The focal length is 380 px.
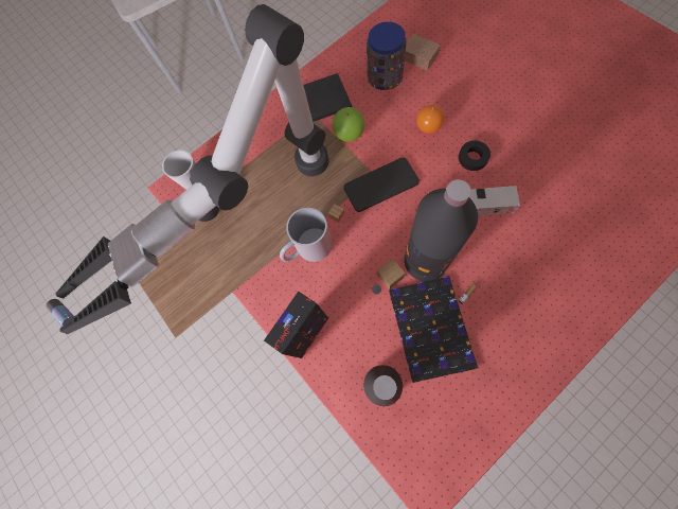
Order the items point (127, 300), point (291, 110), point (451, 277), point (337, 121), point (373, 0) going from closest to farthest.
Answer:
point (127, 300), point (291, 110), point (451, 277), point (337, 121), point (373, 0)

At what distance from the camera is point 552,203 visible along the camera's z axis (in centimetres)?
78.4

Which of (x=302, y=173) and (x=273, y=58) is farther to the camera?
(x=302, y=173)

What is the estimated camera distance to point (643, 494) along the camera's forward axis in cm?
131.2

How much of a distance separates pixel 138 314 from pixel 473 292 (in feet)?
4.899

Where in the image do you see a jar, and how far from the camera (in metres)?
[386, 55], 0.805 metres

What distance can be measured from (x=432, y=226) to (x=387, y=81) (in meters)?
0.498

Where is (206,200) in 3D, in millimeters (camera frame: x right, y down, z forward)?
(-190, -76, 537)

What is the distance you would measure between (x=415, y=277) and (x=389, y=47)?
1.592 feet

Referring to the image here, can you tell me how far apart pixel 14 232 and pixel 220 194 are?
1.954 metres

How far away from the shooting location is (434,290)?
2.431 ft

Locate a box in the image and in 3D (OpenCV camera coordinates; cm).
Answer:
(421, 52), at (19.5, -47.8, 89.2)

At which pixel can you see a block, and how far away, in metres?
(390, 274), 0.728 metres

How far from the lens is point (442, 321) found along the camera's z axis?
2.367 feet

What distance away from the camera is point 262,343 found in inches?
62.36

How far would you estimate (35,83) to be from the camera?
2.135m

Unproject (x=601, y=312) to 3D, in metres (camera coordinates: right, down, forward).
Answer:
(0.496, 0.109, 0.711)

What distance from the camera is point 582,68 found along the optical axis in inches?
34.48

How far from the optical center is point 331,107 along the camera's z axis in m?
0.892
